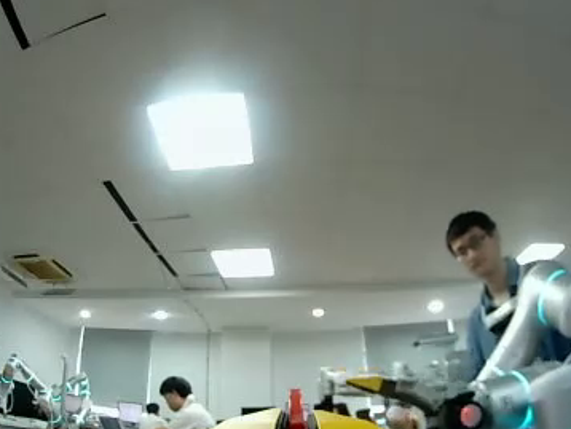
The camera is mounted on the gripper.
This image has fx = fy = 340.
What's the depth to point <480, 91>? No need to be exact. 171 cm
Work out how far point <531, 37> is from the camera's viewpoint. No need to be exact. 130 cm
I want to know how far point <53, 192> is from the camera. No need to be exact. 235 cm
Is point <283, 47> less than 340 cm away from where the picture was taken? yes
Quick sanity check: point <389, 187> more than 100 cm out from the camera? yes
